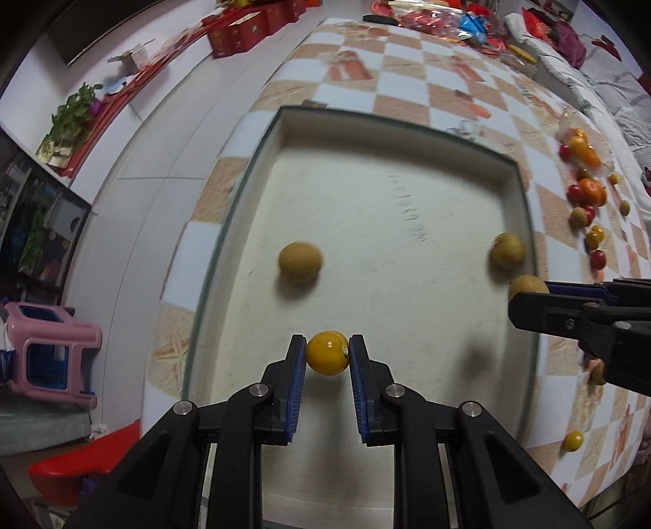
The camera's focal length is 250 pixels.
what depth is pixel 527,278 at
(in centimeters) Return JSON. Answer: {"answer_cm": 10.4}
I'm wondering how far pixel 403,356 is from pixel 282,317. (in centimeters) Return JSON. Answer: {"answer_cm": 8.0}
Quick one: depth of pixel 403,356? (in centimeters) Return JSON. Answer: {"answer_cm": 14.7}
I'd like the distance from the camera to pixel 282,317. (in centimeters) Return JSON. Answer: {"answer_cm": 15.5}
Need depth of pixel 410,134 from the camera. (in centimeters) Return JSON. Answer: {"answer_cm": 17.0}
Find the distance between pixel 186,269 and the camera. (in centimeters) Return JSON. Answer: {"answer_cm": 16.5}
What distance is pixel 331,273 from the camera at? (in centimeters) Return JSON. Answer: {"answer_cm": 16.2}
